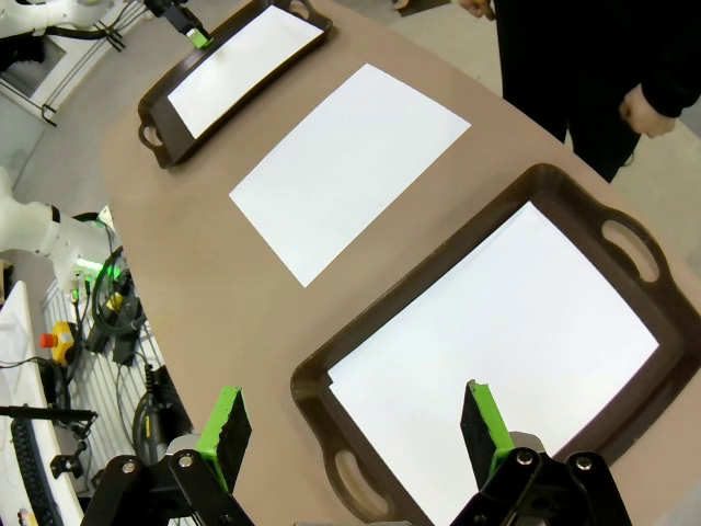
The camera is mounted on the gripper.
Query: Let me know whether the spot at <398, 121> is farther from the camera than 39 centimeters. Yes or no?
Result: yes
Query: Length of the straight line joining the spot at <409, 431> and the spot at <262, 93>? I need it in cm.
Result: about 56.5 centimeters
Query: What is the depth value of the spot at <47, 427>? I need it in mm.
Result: about 702 millimeters
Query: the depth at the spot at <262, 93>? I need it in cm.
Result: about 61.5 centimeters
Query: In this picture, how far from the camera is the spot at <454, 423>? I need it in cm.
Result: about 37.7 centimeters
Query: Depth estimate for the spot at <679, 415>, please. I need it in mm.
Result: about 292 millimeters
